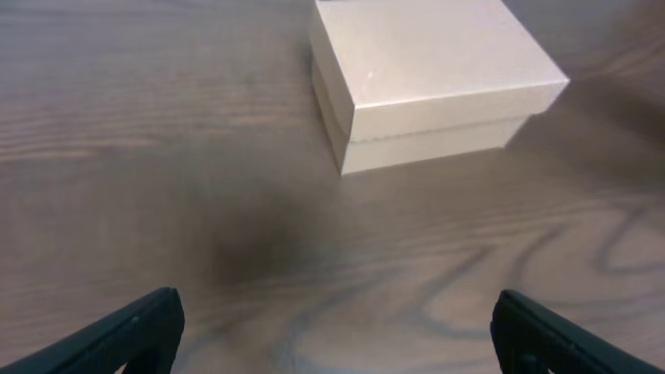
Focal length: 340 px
Give the depth of point 296,104 relative to the camera. A rough figure will do. Answer in a sentence.
=> It's 37 cm away.
Please estimate how far point 220,136 lies from point 211,38. A rough figure will do. Tell me briefly.
=> About 16 cm.
How far does point 552,75 lie from the point of view of this shot? A rough figure will do. Tell me briefly.
=> About 29 cm from the camera.
Can you see whether point 136,101 or point 230,223 is farther from the camera? Answer in a sentence.
=> It would be point 136,101.
Looking at this photo, what's the depth of point 516,135? A rough figure will do. Tell me briefly.
=> 39 cm from the camera.
Depth comparison between point 211,38 and point 220,136: which is farther? Tell me briefly.
=> point 211,38
